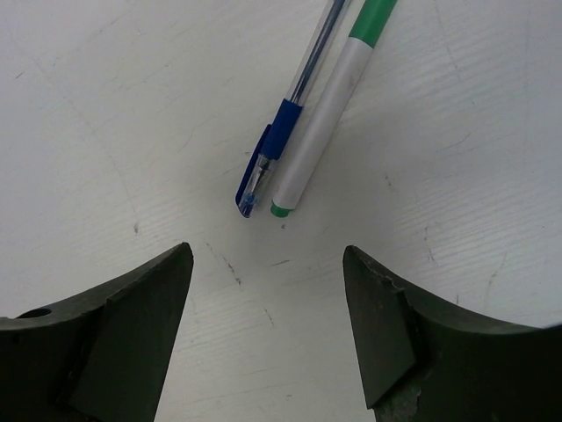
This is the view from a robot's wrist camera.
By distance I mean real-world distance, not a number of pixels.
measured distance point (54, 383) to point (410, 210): 161 millimeters.
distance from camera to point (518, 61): 147 millimeters.
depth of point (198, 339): 237 millimeters.
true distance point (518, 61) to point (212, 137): 148 millimeters.
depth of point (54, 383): 62 millimeters.
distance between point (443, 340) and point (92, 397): 73 millimeters.
